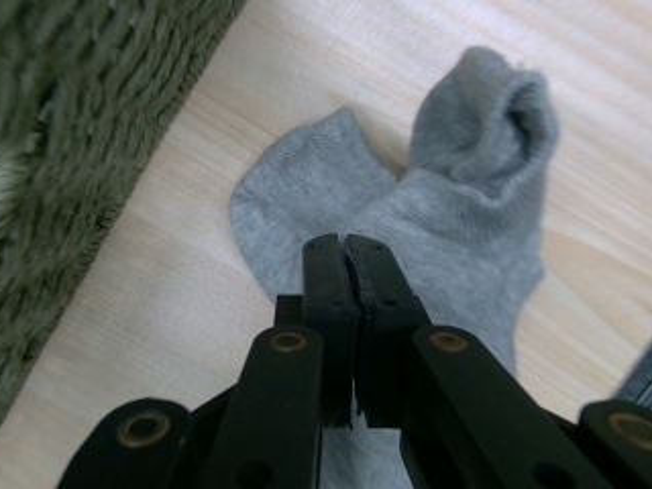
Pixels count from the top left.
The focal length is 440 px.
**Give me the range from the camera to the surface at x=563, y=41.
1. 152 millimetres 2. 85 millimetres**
1. 152 millimetres

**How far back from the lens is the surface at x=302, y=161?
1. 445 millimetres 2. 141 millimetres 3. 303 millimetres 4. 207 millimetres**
2. 141 millimetres

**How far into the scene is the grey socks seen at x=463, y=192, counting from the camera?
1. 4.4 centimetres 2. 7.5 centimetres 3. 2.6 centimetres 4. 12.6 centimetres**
4. 12.6 centimetres

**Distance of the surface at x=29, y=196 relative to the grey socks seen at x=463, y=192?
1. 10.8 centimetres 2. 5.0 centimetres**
1. 10.8 centimetres

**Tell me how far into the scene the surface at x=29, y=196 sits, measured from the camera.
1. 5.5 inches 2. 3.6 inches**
2. 3.6 inches

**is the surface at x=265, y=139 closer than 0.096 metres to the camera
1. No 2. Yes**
1. No

